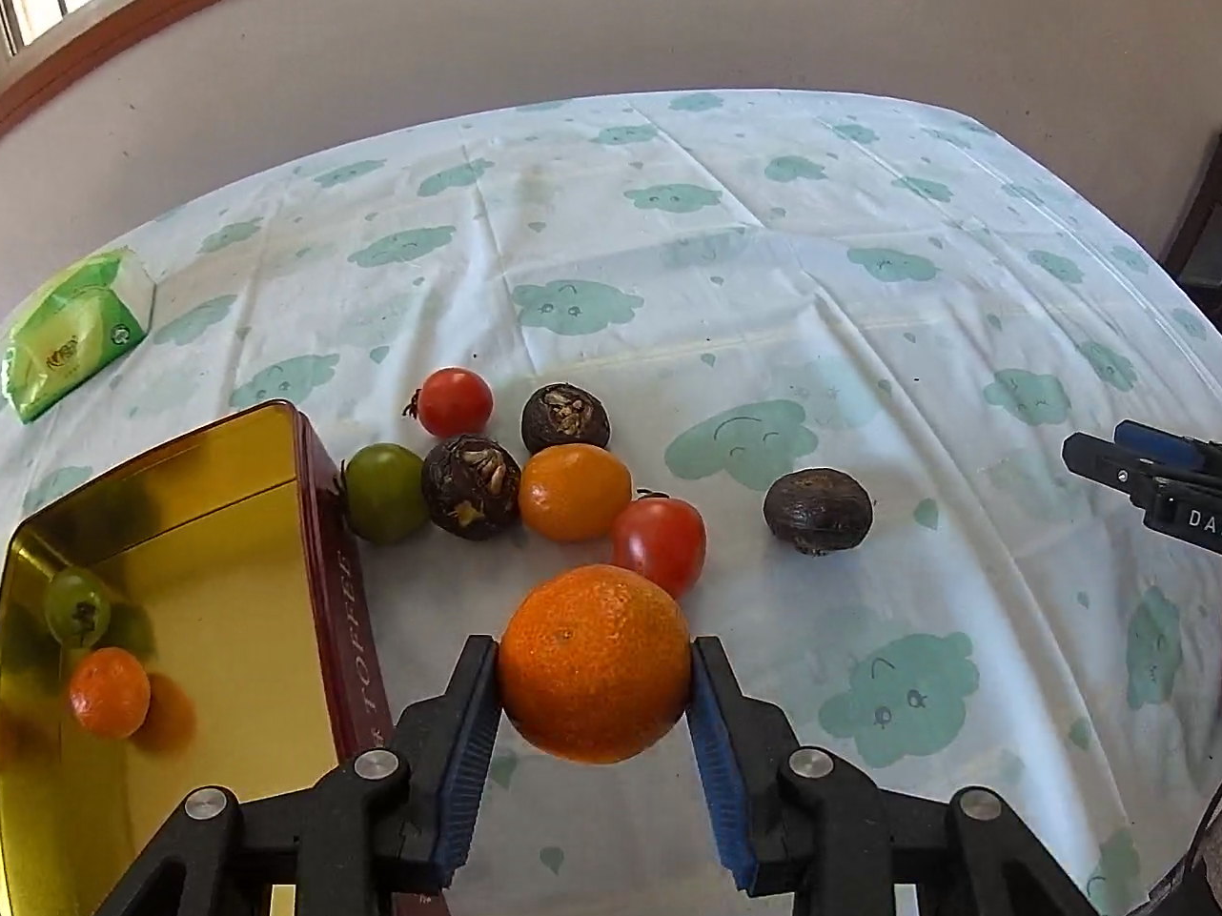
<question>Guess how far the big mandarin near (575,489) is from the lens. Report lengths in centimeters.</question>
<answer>The depth is 19.7 cm.</answer>
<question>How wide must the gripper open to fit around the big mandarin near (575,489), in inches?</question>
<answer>The big mandarin near (575,489): about 1.5 in.</answer>
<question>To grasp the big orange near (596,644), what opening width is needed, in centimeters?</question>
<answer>About 3.6 cm across.</answer>
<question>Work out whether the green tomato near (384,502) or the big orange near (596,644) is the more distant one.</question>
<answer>My answer is the green tomato.</answer>
